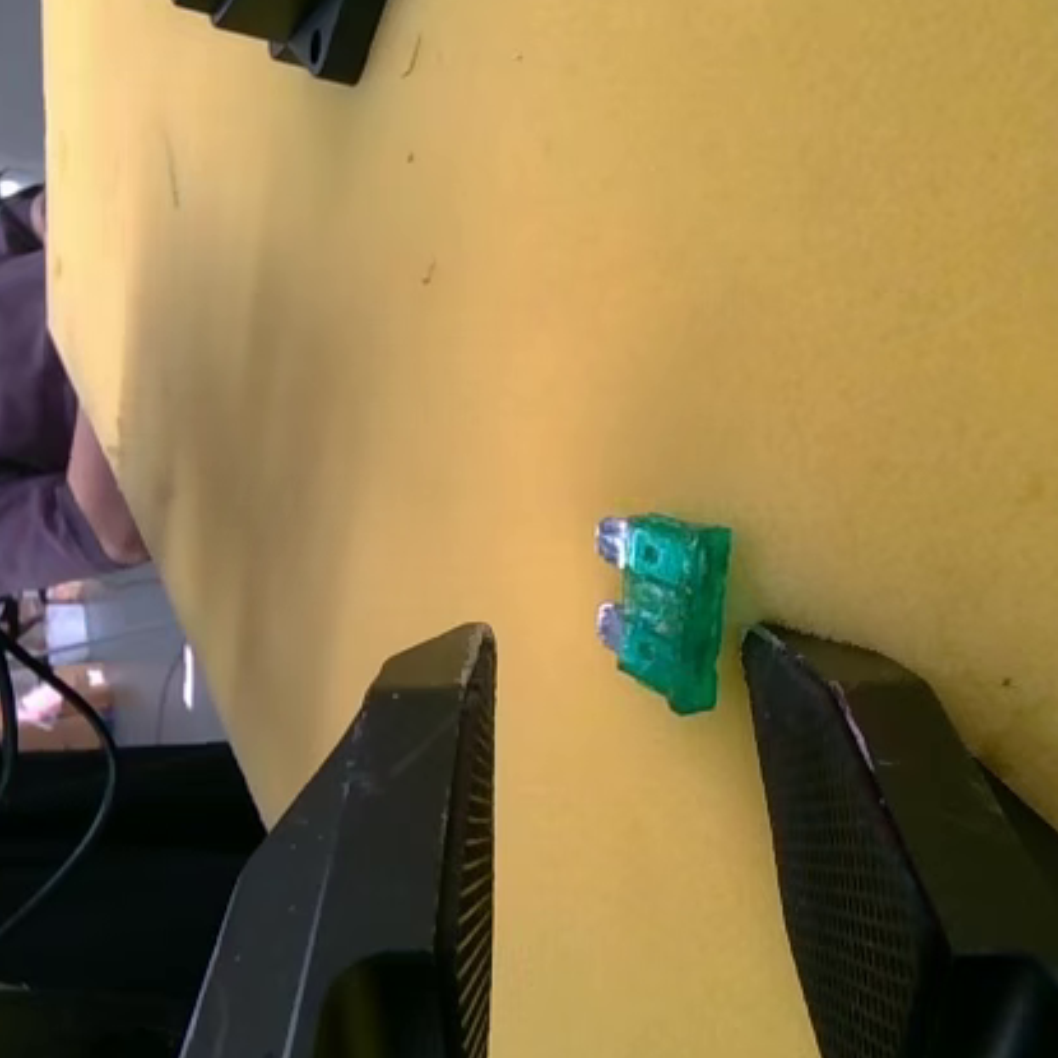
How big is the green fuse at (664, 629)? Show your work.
Actual size ~ 1.8 cm
Opposite edges: (664, 518), (664, 697)
Size in the image = 697 - 518 = 179 px
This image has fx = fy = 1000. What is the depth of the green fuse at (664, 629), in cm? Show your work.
Distance = focal length * actual size / size in the image = 1000 * 1.8 / 179 = 10.1 cm
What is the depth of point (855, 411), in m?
0.084
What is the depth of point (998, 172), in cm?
7.1
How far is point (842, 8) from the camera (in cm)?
8.1
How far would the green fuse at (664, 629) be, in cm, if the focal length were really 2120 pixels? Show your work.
Distance = focal length * actual size / size in the image = 2120 * 1.8 / 179 = 21.3 cm
